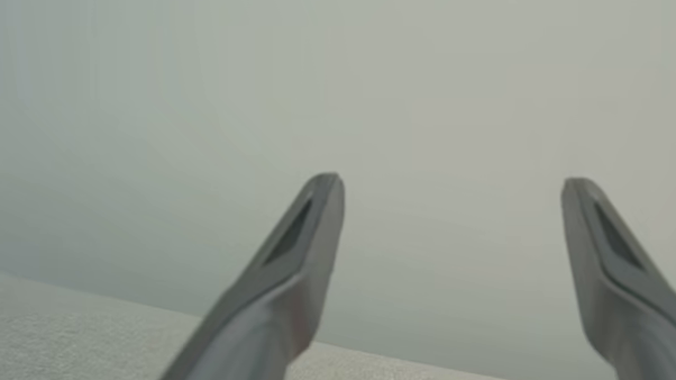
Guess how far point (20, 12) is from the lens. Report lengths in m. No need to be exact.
0.66
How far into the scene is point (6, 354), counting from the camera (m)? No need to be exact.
0.42
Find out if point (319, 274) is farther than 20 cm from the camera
no
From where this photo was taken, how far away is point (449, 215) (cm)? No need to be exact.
57
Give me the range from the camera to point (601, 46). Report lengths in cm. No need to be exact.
46
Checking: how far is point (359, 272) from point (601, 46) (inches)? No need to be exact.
14
